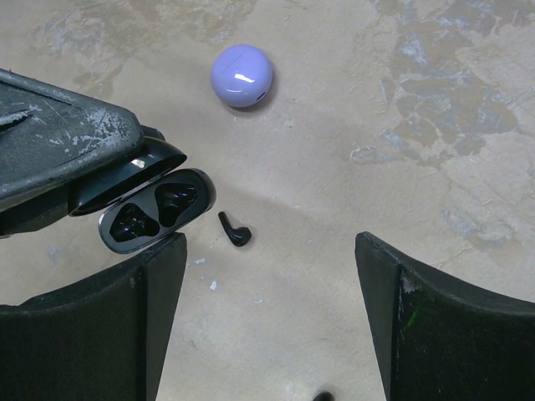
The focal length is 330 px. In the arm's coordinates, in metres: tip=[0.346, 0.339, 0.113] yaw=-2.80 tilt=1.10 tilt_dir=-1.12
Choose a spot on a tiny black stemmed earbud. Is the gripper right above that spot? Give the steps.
Tiny black stemmed earbud: pixel (240, 236)
Going straight down, the gripper lands at: (299, 251)
Error right in the picture ≈ -0.042 m
Error up in the picture ≈ 0.012 m
Picture right, in the arm's axes = (cos(yaw), sin(yaw)) = (cos(-2.80), sin(-2.80)) = (-0.942, -0.335)
Picture up, in the arm's axes = (-sin(yaw), cos(yaw)) = (0.335, -0.942)
Move = error right * picture right + error up * picture up = -0.042 * (-0.942, -0.335) + 0.012 * (0.335, -0.942) = (0.044, 0.003) m
Goal = tip + move = (0.346, 0.339) + (0.044, 0.003) = (0.390, 0.342) m
Distance to move = sqrt(0.044^2 + 0.003^2) = 0.044 m
Lined up (within 0.02 m)? 0.044 >= 0.02, so no
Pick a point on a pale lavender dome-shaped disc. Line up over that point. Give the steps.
Pale lavender dome-shaped disc: pixel (242, 70)
Going straight down, the gripper lands at: (299, 251)
Error right in the picture ≈ -0.037 m
Error up in the picture ≈ 0.136 m
Picture right, in the arm's axes = (cos(yaw), sin(yaw)) = (cos(-2.80), sin(-2.80)) = (-0.942, -0.335)
Picture up, in the arm's axes = (-sin(yaw), cos(yaw)) = (0.335, -0.942)
Move = error right * picture right + error up * picture up = -0.037 * (-0.942, -0.335) + 0.136 * (0.335, -0.942) = (0.080, -0.116) m
Goal = tip + move = (0.346, 0.339) + (0.080, -0.116) = (0.426, 0.223) m
Distance to move = sqrt(0.080^2 + (-0.116)^2) = 0.141 m
Lined up to begin with (within 0.02 m)? 0.141 >= 0.02, so no
